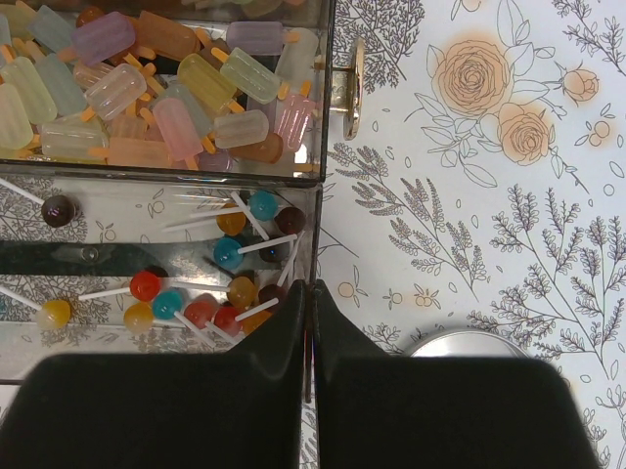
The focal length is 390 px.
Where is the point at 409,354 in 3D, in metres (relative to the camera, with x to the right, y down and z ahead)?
(0.052, 0.063, 0.209)

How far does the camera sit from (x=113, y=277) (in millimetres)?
196

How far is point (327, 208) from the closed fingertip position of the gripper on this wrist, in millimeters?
60

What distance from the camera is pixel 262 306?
0.637 feet

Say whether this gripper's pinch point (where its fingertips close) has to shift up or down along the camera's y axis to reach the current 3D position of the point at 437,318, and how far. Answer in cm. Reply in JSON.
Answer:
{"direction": "down", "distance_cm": 2.3}

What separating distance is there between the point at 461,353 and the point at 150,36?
0.222m

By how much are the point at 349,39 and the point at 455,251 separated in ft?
0.397

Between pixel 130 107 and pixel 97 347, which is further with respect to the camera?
pixel 97 347

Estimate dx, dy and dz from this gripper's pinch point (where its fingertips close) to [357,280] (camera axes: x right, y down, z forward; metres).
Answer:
(0.025, 0.003, 0.053)

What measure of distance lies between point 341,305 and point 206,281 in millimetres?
71

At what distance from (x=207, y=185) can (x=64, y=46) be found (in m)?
0.090

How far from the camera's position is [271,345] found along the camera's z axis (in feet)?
0.275

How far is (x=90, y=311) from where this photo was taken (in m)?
0.197

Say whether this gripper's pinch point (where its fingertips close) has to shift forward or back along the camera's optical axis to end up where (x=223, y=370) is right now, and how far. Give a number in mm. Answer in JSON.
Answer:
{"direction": "back", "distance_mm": 116}

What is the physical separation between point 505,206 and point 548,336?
0.252 ft

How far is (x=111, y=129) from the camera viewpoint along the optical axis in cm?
17.5

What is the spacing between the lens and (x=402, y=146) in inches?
7.73

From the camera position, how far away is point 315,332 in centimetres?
9.4

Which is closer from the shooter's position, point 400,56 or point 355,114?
point 355,114

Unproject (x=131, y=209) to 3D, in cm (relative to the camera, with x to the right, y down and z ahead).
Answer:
(-9.2, -1.5, 19.3)

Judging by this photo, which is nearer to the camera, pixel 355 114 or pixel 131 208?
pixel 355 114

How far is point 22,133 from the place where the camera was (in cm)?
17.4

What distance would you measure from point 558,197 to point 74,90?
0.808 ft

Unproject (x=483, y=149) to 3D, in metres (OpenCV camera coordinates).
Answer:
(0.088, -0.046, 0.198)

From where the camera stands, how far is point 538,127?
0.651ft
